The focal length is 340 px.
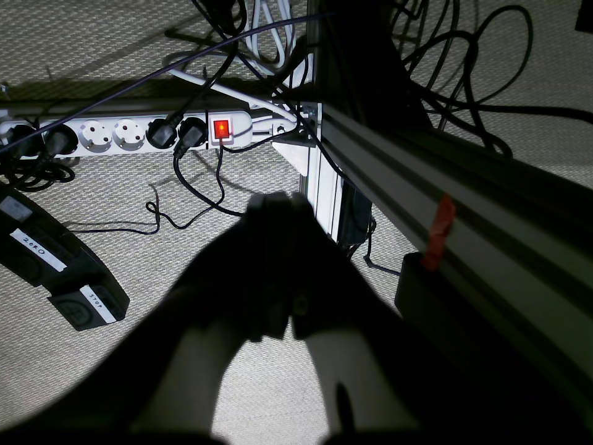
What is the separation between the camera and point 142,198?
58.8 centimetres

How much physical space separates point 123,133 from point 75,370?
1.990 feet

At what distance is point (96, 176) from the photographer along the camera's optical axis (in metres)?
0.556

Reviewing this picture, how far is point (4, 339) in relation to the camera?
0.667m

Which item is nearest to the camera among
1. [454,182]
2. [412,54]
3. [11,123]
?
[454,182]

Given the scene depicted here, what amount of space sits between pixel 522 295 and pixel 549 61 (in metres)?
0.745

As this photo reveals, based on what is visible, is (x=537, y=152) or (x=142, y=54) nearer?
(x=142, y=54)

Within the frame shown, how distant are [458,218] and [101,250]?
0.630 m

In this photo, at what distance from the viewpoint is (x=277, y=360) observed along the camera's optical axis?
0.857 meters

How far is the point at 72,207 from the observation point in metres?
0.570

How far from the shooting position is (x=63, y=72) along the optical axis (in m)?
0.505

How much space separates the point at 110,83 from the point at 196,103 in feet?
0.540

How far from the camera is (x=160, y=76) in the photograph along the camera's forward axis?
511 millimetres

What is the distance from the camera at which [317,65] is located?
472mm

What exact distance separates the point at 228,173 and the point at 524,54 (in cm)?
62.1

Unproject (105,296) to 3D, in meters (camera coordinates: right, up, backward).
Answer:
(-0.368, -0.142, -0.619)

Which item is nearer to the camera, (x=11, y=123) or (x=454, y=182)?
(x=454, y=182)

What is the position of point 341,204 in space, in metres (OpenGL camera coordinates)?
(0.074, 0.030, -0.572)

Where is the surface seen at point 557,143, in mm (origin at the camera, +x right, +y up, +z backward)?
(586, 177, -793)

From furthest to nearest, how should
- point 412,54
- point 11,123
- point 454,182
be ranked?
point 412,54 > point 11,123 > point 454,182

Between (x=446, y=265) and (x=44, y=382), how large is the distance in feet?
3.059

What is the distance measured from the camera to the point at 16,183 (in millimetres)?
503
